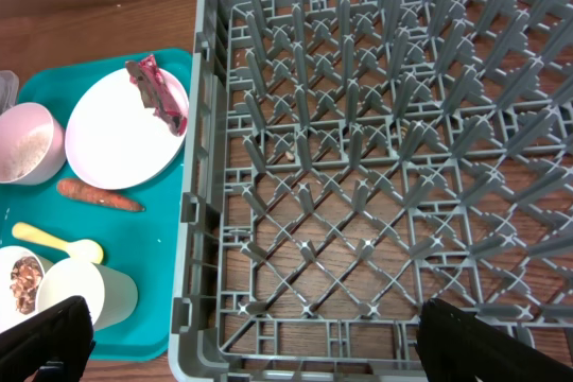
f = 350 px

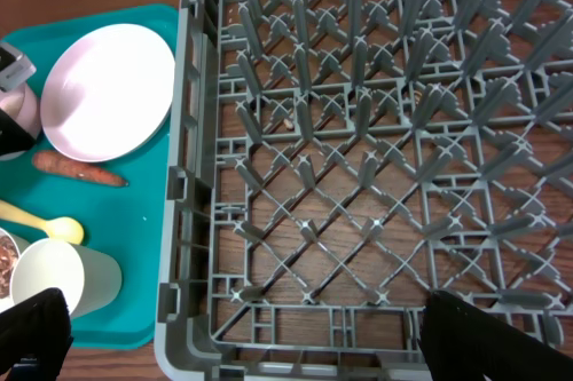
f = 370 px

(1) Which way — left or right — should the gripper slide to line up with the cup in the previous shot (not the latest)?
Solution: Left.
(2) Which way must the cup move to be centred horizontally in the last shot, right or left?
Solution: Right.
